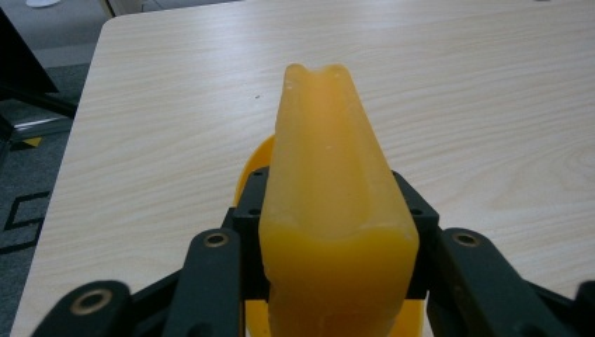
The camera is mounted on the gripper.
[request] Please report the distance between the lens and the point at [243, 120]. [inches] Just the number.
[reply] 9.9
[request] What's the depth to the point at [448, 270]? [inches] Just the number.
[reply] 2.6
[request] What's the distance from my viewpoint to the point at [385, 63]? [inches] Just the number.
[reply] 12.0
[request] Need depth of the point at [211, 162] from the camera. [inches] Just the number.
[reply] 8.8
